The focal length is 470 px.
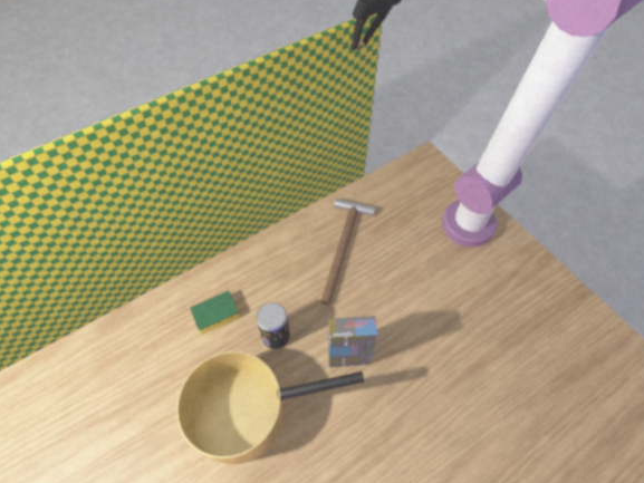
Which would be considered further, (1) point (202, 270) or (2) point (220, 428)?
(1) point (202, 270)

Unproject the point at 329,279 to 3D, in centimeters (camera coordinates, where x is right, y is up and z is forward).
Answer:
(1.9, -9.4, 114.8)

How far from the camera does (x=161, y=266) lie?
1.597 m

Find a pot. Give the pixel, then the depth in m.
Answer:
[239, 405], 1.010 m

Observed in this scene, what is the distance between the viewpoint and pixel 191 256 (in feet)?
5.431

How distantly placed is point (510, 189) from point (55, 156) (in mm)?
1053

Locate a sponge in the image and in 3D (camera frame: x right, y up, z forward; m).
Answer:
(214,312), at (-0.251, -0.167, 1.092)

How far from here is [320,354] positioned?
1.074m

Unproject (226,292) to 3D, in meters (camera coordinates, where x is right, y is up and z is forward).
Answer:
(-0.231, -0.123, 1.119)

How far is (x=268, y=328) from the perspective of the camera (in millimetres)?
978

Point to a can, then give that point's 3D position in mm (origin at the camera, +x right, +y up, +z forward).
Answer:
[274,325], at (-101, -176, 982)

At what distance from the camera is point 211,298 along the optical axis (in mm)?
1111

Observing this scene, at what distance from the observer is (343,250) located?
3.912 feet

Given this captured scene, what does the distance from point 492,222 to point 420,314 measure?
0.324 metres

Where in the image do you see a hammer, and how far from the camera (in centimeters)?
(343, 243), 120.1 centimeters

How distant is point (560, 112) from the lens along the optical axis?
2.546 metres

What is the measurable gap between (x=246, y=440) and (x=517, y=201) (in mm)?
1765

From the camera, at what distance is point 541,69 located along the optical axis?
0.789m

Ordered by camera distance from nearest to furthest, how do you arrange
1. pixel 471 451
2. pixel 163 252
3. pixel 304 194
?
1. pixel 471 451
2. pixel 163 252
3. pixel 304 194

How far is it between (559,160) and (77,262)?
87.23 inches

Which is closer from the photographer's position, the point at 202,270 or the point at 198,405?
the point at 198,405
